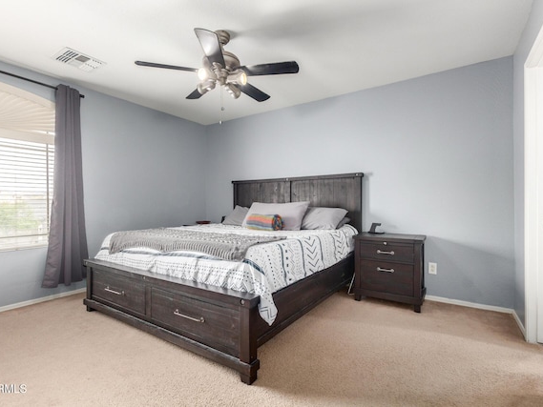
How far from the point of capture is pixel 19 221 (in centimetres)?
300

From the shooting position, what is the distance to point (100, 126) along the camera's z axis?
365 cm

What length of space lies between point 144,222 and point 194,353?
8.58 ft

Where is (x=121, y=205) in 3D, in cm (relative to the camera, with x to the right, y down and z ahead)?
(-204, 3, 387)

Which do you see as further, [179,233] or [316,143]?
[316,143]

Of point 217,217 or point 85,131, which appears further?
point 217,217

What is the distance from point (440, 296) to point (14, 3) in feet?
14.9

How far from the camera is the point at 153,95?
3764 millimetres

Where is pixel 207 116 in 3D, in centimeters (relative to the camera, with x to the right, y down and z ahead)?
(-105, -142, 468)

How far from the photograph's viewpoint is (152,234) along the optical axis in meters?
2.80

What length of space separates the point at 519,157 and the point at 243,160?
341cm

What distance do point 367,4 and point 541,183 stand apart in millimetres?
1828

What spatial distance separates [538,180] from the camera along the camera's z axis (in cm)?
219

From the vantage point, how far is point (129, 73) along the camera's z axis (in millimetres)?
3125

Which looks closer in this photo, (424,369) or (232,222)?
(424,369)

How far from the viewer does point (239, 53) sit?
8.95 feet

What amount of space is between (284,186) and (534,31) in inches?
114

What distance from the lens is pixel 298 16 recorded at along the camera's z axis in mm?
2203

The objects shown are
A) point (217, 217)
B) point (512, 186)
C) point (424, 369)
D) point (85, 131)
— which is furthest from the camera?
point (217, 217)

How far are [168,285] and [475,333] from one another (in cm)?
248

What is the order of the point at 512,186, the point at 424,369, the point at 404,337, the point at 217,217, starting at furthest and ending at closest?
the point at 217,217 → the point at 512,186 → the point at 404,337 → the point at 424,369

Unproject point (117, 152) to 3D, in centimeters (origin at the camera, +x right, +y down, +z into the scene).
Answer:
(-207, -69, 383)

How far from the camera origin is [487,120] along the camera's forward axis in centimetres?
293
